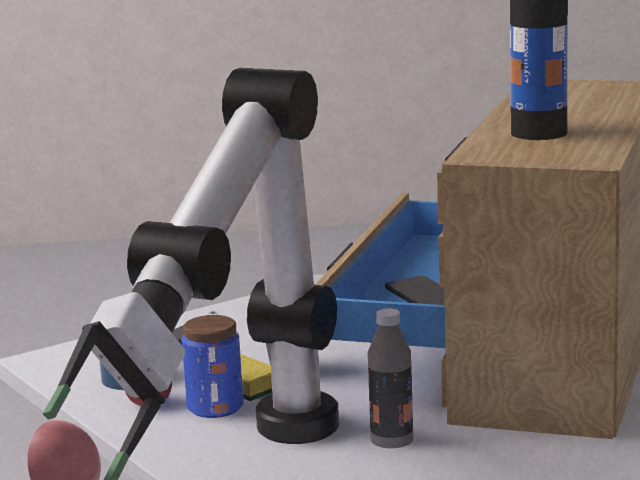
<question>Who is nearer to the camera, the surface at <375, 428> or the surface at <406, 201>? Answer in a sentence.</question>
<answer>The surface at <375, 428> is in front.</answer>
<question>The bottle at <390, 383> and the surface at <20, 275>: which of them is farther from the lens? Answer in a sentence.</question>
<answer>I think the surface at <20, 275>.</answer>
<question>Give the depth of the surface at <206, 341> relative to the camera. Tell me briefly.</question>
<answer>2.15m from the camera.</answer>
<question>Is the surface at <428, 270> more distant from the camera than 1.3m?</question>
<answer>yes</answer>
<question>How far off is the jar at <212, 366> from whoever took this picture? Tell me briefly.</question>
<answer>Close to 2.16m.</answer>
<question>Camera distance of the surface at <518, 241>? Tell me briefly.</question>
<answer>Looks like 2.03m.</answer>
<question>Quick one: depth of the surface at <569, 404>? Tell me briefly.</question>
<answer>Approximately 2.07m.</answer>
